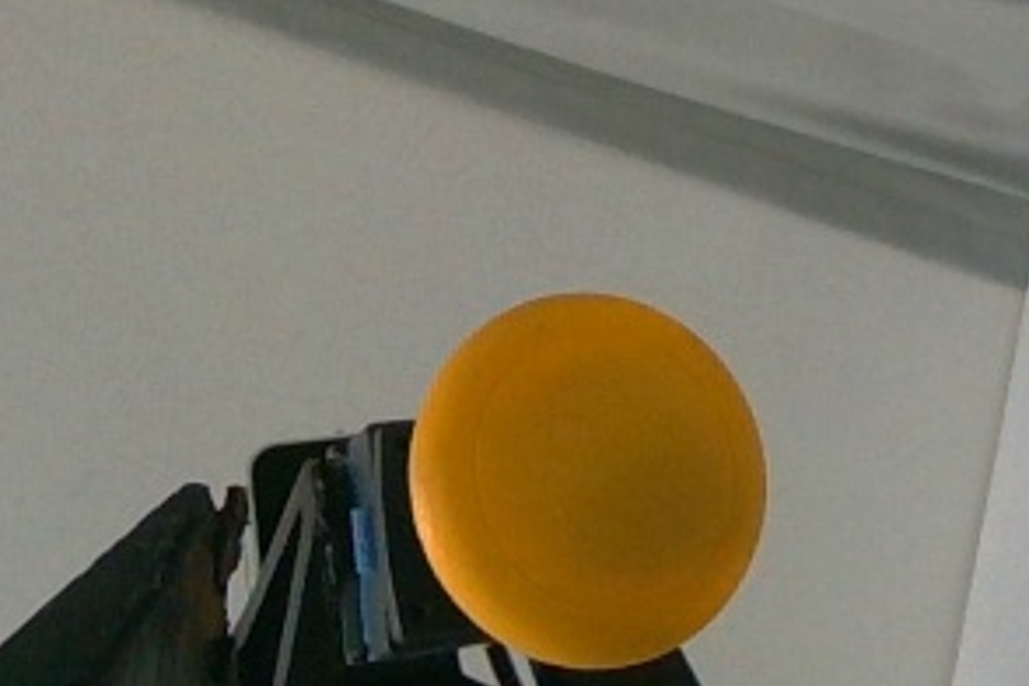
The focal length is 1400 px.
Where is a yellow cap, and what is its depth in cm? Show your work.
Location: (582, 456)
Endpoints: (588, 295), (588, 666)
Apparent size = 666 - 295 = 371 px
True size ≈ 3.7 cm
Distance from the camera = focal length * true size / apparent size = 1400 * 3.7 / 371 = 14.0 cm
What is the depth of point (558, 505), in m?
0.14
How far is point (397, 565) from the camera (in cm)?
16.8
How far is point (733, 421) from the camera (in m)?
0.15
